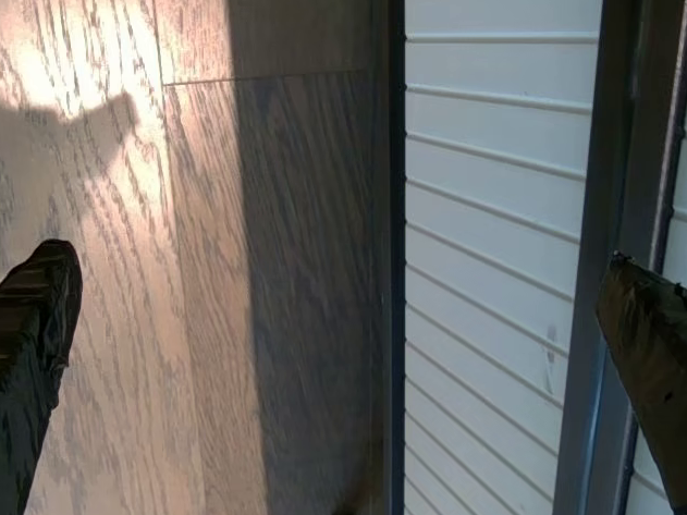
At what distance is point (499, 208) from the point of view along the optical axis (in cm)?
26.9

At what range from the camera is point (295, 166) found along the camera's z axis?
0.432 metres

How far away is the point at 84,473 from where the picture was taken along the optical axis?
1.414 feet

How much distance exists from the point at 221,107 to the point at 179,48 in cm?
3.9

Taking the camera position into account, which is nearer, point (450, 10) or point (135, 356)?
point (450, 10)

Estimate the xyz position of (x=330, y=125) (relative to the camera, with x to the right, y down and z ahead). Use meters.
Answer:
(-0.009, -0.079, 0.434)

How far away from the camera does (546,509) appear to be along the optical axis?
271mm

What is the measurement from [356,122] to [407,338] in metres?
0.152

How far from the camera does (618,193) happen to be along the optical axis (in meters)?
0.201

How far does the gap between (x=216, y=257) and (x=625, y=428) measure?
10.77 inches

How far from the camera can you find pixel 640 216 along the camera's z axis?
0.195 metres

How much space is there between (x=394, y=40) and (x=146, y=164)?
0.159 m

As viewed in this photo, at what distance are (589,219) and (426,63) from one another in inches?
4.73

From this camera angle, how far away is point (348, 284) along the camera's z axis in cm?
46.9

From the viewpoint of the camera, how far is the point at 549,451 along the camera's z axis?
0.866 feet

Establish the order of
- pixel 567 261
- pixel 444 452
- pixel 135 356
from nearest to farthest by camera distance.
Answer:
pixel 567 261
pixel 444 452
pixel 135 356

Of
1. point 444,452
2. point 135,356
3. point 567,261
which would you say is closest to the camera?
point 567,261

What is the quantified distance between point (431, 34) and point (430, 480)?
0.212 m

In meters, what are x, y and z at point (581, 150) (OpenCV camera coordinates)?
(0.072, -0.032, 0.226)

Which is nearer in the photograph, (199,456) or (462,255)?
(462,255)

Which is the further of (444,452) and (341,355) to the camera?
(341,355)

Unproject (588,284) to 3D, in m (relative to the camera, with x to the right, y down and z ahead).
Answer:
(0.072, 0.008, 0.214)

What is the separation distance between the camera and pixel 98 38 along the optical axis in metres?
0.370
